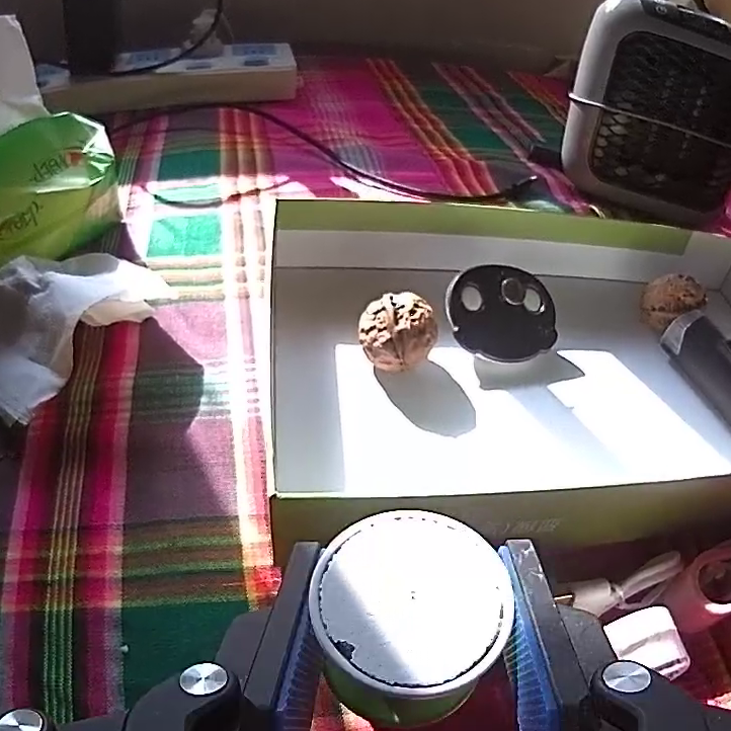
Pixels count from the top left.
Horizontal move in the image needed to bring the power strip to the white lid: right.
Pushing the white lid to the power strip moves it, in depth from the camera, farther
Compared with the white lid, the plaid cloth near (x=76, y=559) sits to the left in the photo.
